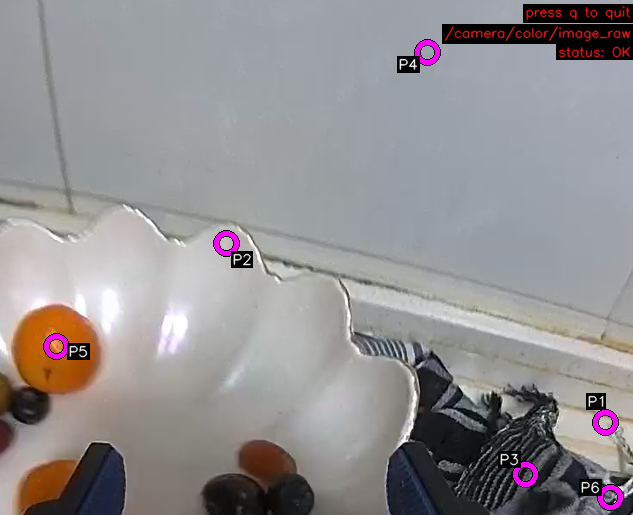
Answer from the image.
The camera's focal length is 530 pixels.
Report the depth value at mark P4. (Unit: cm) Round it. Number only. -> 22
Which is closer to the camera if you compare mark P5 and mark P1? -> mark P5
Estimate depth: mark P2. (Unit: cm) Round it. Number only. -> 28
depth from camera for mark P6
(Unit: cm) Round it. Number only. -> 24
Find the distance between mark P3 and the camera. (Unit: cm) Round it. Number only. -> 21
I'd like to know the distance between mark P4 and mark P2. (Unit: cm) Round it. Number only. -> 14
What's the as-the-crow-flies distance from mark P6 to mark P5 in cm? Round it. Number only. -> 30
